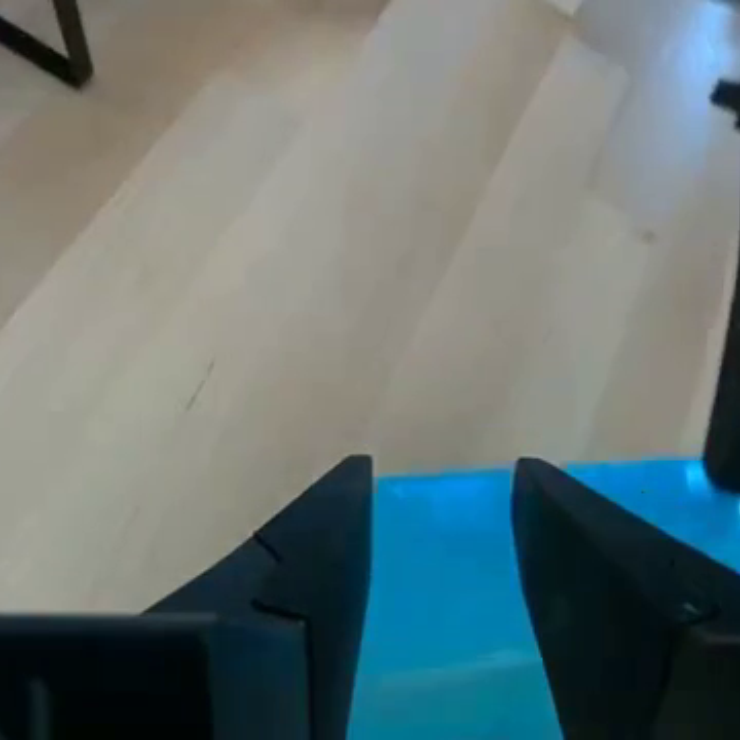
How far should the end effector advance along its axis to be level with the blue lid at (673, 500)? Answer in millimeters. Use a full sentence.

In the pointing direction, the distance still to close between the jaws and the blue lid at (673, 500) is 22 millimeters.

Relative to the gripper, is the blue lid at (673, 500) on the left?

No.

